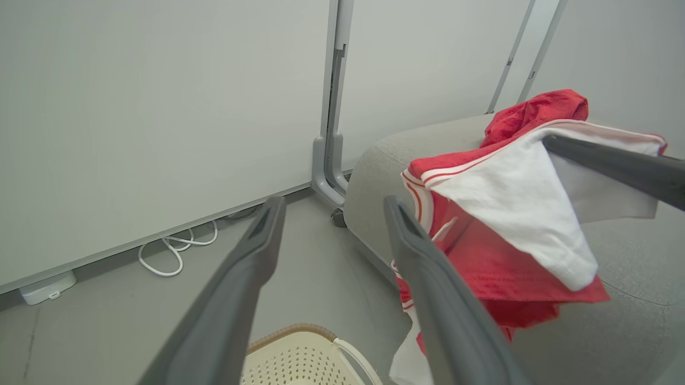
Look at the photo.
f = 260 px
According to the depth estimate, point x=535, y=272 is 154 mm from the camera.
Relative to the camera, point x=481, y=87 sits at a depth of 1303 mm.
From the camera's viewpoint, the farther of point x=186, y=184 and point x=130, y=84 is point x=186, y=184.
